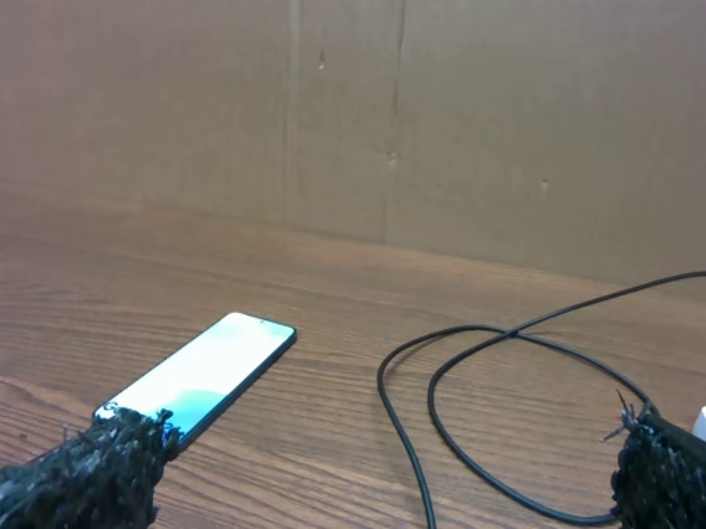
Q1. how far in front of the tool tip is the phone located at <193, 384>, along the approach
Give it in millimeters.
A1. around 222 millimeters

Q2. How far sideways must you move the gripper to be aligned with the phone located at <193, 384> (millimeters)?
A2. 159 millimeters to the left

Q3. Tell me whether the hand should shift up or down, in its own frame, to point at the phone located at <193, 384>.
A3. down

